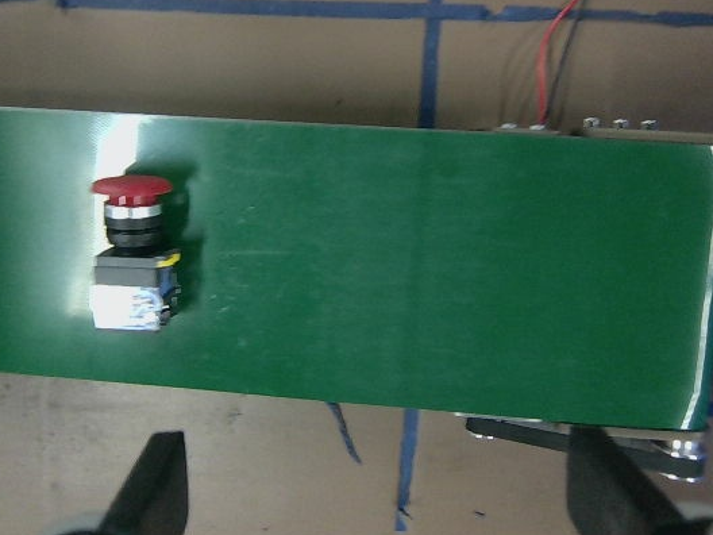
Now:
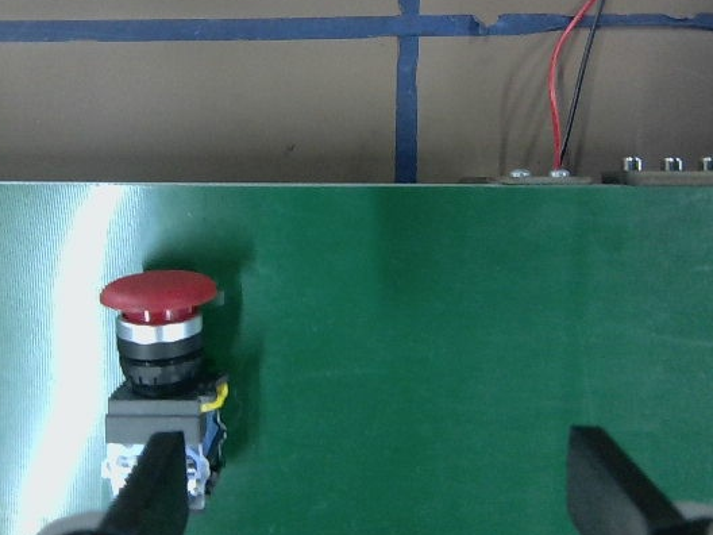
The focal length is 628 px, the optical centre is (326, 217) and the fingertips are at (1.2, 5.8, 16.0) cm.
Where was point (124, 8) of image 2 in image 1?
out of view
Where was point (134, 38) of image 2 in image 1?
[222, 11]
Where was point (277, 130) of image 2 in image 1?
[329, 87]
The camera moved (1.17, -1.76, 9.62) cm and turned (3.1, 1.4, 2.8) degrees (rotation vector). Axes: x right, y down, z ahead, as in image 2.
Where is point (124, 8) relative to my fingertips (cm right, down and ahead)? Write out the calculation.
Match in image 1: out of view, so can't triangulate
Estimated depth ≈ 30.1 cm
Right of the camera = (x - centre x) × depth / focal length = (124 - 326) × 30.1 / 628 = -9.7 cm
Down from the camera = (y - centre y) × depth / focal length = (8 - 217) × 30.1 / 628 = -10.0 cm
From the fingertips = (right, down, depth) - fingertips = (-9.7, -10.0, 30.1) - (1.2, 5.8, 16.0) = (-10.9, -15.8, 14.1) cm
Would closing now pinch that exact spot? no
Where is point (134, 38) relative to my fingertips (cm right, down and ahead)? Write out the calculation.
Match in image 1: (222, 11)
Lens distortion: small
Corrected for the turn = (222, 11) rotated by (-3.1, -1.4, -2.8) degrees = (199, 53)
Shift in x = 199 - 134 = 65 px
Pixels from centre = 199 - 326 = -127 px
Depth = (focal length × move right - pixels from centre × move ahead) / shift = (628 × 1.17 - (-127) × 9.62) / 65 = (734.76 - (-1221.74)) / 65 = 1956.5 / 65 = 30.1 cm
Right of the camera = (x - centre x) × depth / focal length = (134 - 326) × 30.1 / 628 = -9.2 cm
Down from the camera = (y - centre y) × depth / focal length = (38 - 217) × 30.1 / 628 = -8.6 cm
From the fingertips = (right, down, depth) - fingertips = (-9.2, -8.6, 30.1) - (1.2, 5.8, 16.0) = (-10.4, -14.4, 14.1) cm
Would closing now pinch that exact spot? no
